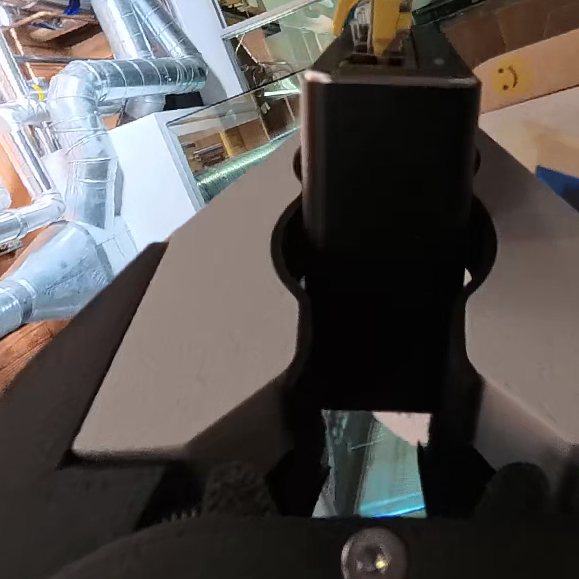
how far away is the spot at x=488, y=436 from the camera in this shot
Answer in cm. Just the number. 7.3
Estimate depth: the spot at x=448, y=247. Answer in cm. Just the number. 9.0
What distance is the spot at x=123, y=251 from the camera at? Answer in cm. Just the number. 293.9
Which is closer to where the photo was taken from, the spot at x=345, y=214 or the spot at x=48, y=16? spot at x=345, y=214
